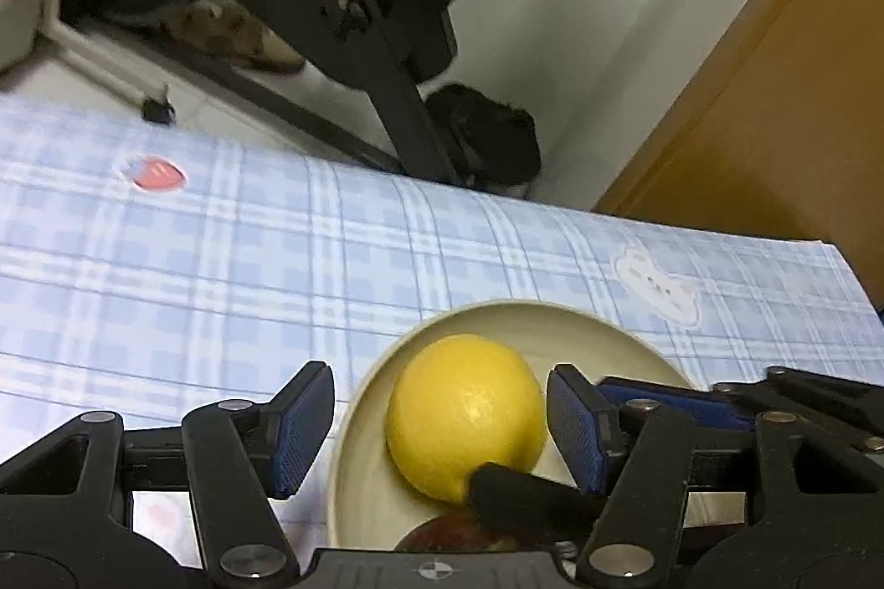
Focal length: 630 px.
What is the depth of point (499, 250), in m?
0.33
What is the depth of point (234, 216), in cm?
27.2
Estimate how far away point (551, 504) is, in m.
0.15
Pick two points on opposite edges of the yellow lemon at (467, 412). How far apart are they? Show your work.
Actual span ≈ 5.4 cm
Opposite edges: (389, 450), (535, 380)
Span in the image = √((535 − 389)² + (450 − 380)²) = 162 px
